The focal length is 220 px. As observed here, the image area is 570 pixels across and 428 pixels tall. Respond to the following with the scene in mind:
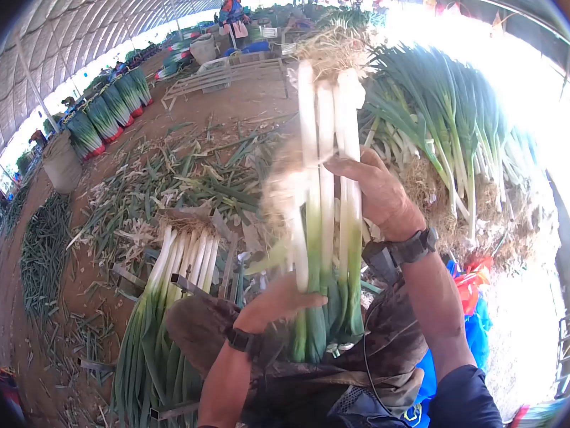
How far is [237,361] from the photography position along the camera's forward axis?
302 millimetres

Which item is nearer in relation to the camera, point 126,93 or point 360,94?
point 360,94

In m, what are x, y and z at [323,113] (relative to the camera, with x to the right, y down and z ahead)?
(0.049, -0.127, 0.255)

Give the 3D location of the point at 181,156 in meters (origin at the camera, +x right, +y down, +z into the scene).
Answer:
(-0.790, -0.445, 1.505)

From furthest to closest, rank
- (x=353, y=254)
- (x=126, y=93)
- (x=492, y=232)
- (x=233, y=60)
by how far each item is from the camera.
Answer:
(x=233, y=60)
(x=126, y=93)
(x=492, y=232)
(x=353, y=254)

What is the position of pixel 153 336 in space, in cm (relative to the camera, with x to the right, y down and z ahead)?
(-43.4, 40.0, 54.2)

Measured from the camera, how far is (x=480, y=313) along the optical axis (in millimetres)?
616

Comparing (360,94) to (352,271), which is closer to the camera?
(360,94)

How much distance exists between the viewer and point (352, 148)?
253mm

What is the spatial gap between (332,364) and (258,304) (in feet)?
0.87

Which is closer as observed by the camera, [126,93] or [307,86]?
[307,86]

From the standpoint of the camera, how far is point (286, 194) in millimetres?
233

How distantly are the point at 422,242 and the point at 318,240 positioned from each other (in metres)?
0.15

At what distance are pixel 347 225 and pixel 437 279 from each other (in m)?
0.16

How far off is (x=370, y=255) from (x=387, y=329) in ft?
0.83

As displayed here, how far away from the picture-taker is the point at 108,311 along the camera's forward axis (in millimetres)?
859

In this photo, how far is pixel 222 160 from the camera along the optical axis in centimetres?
141.9

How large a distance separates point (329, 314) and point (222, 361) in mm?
228

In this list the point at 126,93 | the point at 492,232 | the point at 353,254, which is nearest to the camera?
the point at 353,254

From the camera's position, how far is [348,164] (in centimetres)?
24.6

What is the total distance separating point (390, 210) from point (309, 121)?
152 millimetres

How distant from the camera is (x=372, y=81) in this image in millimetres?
939

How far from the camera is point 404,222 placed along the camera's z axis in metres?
0.25
